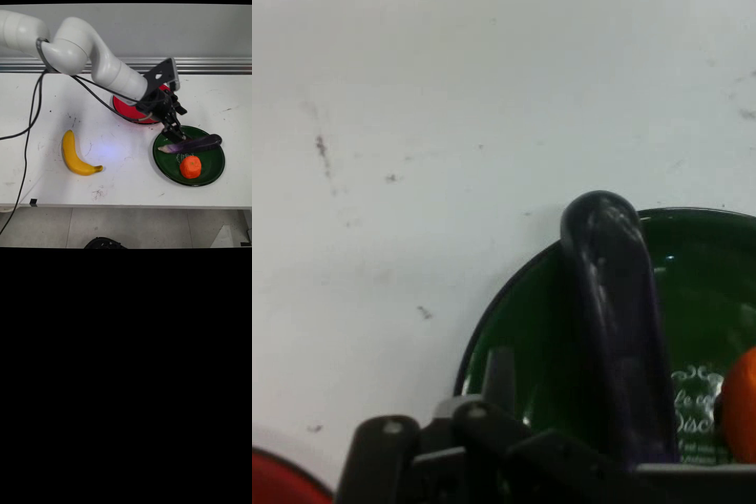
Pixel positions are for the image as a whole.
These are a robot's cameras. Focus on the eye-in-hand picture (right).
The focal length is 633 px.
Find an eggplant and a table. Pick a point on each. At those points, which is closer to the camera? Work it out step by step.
Eggplant: pixel (616, 304), depth ≈ 29.2 cm
Table: pixel (422, 104), depth ≈ 44.3 cm
Comparison: 29.2 < 44.3
Answer: eggplant
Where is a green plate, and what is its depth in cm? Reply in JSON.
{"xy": [527, 298], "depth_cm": 33.1}
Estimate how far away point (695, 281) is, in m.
0.346
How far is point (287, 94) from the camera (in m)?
0.456
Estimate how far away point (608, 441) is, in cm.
28.8
